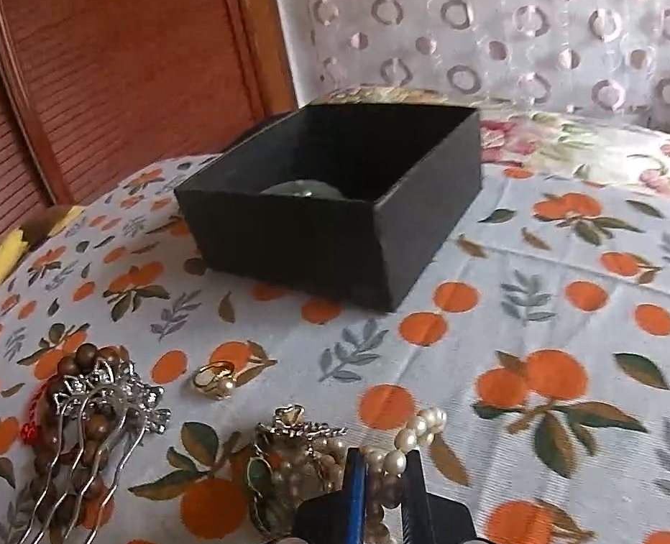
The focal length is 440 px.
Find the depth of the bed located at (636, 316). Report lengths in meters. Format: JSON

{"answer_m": 0.166}

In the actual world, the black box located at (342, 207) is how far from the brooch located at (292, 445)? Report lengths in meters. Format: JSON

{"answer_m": 0.090}

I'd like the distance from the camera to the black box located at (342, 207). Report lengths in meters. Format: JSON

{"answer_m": 0.170}

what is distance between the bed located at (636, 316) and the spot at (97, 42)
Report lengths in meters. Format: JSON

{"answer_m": 1.097}

